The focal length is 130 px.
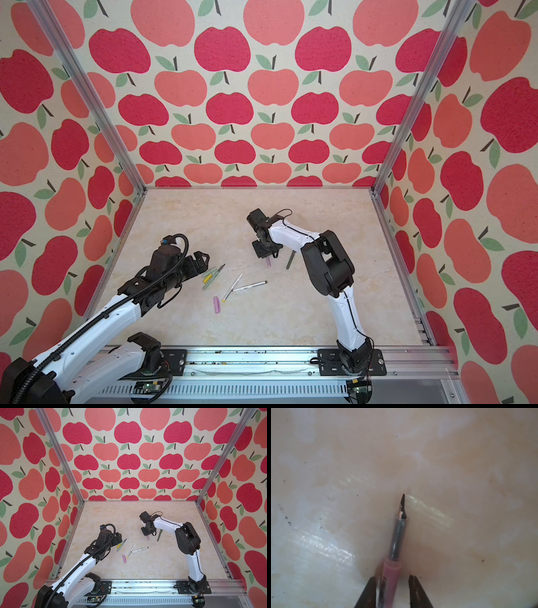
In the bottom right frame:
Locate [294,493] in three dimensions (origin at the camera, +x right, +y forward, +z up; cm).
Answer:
(-7.0, 7.8, 0.9)

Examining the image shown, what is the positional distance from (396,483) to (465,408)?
5.7cm

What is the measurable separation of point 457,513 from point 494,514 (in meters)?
0.026

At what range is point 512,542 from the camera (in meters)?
0.104

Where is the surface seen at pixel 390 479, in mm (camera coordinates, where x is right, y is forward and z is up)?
(-9, 84, 17)

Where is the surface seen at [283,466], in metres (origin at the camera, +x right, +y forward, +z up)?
(-0.074, 0.074, 0.024)

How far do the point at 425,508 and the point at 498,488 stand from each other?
1.94 inches

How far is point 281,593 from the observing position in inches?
3.56

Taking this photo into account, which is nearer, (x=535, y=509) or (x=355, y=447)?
(x=355, y=447)

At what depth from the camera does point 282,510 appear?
3.11 inches

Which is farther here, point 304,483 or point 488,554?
point 488,554

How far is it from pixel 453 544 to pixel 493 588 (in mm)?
50

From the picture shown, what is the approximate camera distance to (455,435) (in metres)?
0.083

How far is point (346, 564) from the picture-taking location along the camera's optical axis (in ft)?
0.302

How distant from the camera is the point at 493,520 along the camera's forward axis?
0.098m

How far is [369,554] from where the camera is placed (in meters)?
0.092

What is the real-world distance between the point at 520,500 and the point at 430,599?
92mm

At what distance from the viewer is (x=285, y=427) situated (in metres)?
0.070

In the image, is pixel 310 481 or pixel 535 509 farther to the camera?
pixel 535 509

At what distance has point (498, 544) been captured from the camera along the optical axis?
0.103m

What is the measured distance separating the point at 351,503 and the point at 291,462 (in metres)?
0.042
